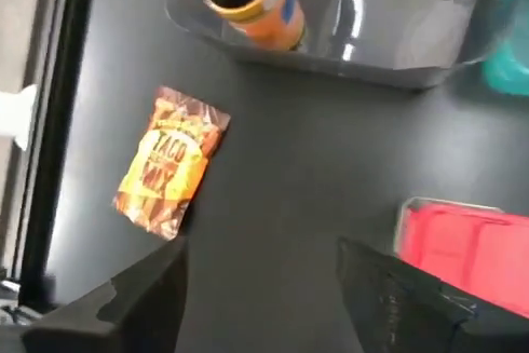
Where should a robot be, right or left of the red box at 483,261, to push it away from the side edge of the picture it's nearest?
right
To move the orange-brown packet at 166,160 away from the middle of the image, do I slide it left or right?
left
